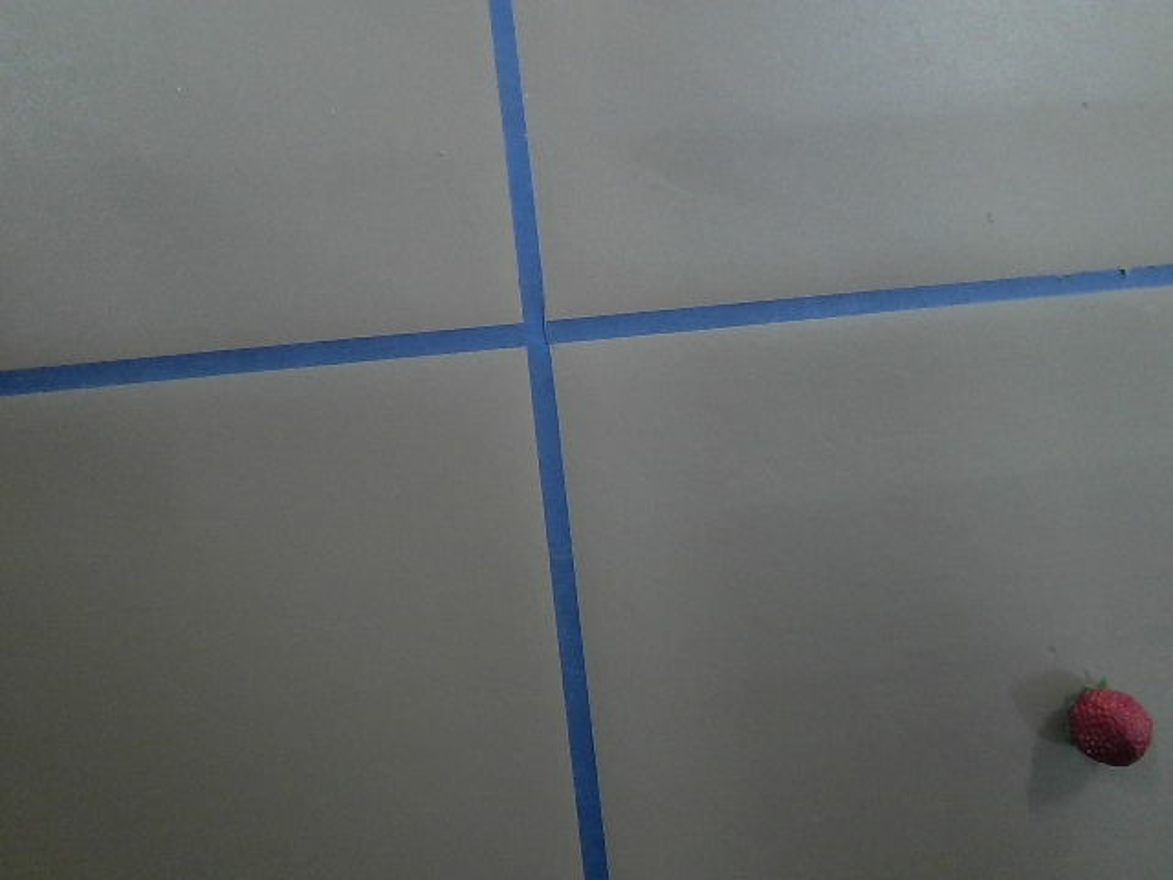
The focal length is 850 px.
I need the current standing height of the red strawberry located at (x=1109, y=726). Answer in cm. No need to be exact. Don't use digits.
Three centimetres
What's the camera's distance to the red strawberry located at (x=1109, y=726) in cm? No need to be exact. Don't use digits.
Thirty-four centimetres
